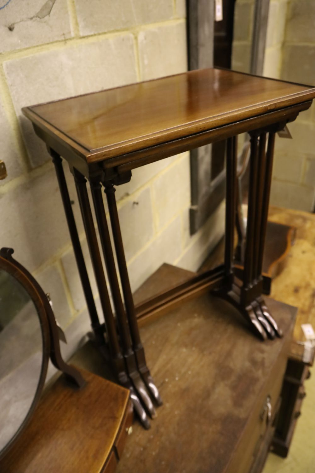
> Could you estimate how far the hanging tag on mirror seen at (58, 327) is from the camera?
1042 mm
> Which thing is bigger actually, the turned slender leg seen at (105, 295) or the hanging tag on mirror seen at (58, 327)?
the turned slender leg
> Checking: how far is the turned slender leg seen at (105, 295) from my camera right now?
1050 mm
